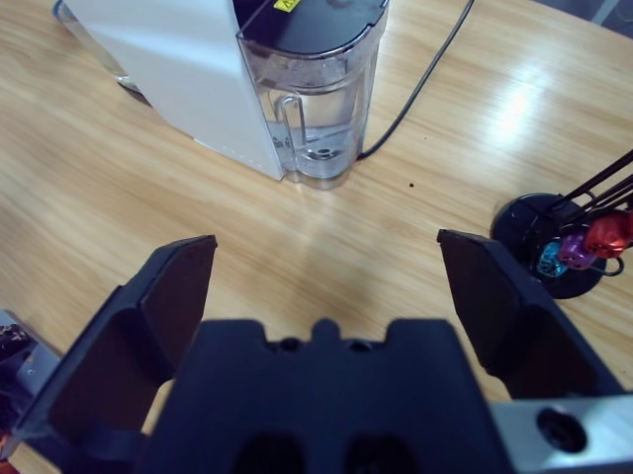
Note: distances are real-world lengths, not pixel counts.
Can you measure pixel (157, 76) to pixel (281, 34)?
About 153 mm
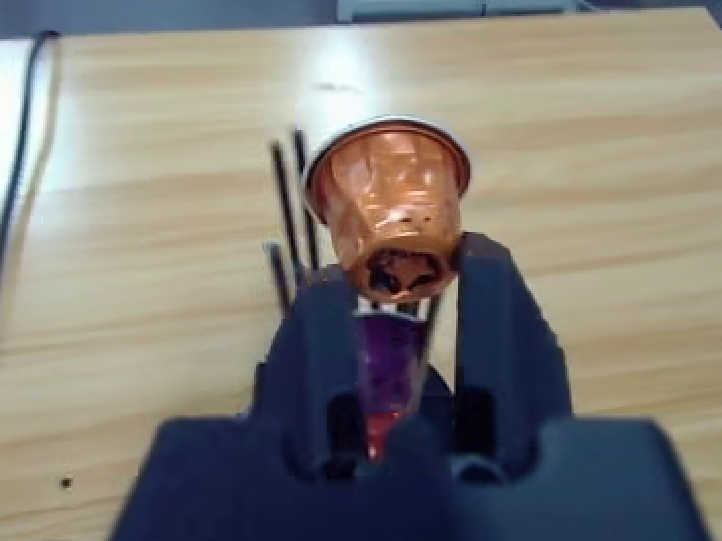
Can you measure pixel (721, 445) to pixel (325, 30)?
About 424 mm
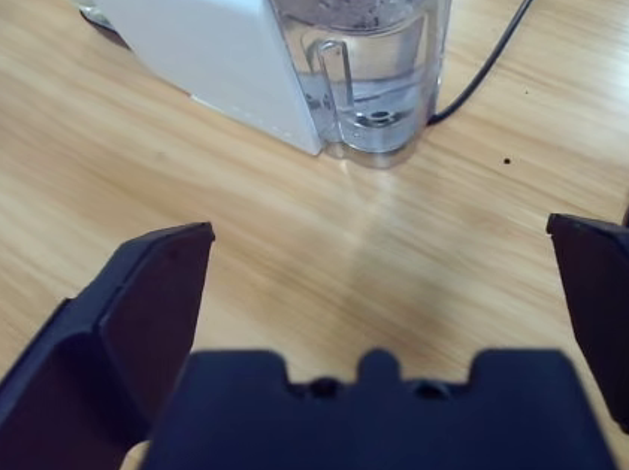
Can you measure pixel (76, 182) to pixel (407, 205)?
About 264 mm
